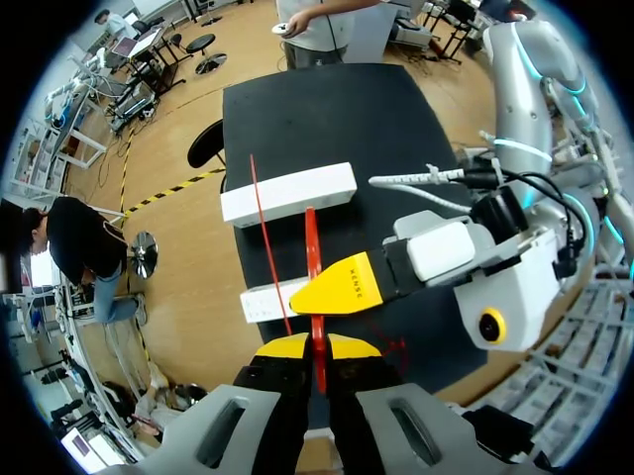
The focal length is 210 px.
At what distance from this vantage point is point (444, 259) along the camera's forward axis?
8.3cm

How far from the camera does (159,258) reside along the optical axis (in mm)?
1253

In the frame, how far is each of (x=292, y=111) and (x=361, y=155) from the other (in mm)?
249

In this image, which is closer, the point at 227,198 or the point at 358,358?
the point at 358,358

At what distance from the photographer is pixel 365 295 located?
0.094 m

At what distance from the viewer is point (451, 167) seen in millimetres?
538

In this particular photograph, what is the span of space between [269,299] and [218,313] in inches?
43.34

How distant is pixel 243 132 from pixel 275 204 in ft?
1.028

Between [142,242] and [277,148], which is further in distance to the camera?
[142,242]

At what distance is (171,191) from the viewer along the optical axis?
1.287 m

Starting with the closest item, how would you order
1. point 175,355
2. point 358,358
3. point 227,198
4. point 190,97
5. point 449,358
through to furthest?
1. point 358,358
2. point 227,198
3. point 449,358
4. point 175,355
5. point 190,97

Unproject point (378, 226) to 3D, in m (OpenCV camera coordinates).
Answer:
(0.145, -0.046, 0.517)

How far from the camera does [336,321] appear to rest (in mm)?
501

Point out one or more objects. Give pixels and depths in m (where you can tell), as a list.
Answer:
- long white box (287, 193): 0.403 m
- red tape (311, 247)

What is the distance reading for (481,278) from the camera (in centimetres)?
11.2

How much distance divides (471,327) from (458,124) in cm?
206.2

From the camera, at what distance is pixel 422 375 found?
19.47 inches

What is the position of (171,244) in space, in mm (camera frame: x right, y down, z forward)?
(-1101, 4, 1263)
